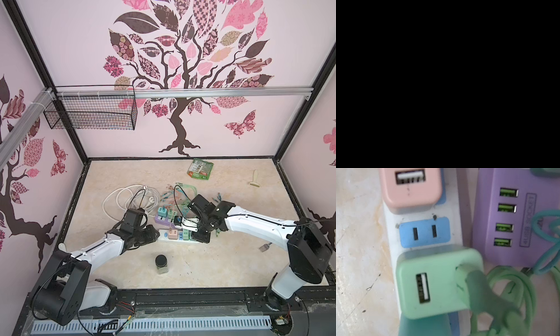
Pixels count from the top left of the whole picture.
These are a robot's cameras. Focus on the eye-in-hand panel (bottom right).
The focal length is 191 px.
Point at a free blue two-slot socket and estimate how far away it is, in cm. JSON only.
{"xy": [424, 233], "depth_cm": 12.5}
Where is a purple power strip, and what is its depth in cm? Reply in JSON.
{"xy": [487, 216], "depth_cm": 13.0}
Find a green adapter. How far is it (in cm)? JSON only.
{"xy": [440, 266], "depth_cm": 8.4}
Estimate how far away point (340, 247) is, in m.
0.15
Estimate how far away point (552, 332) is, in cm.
17.4
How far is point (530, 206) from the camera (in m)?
0.13
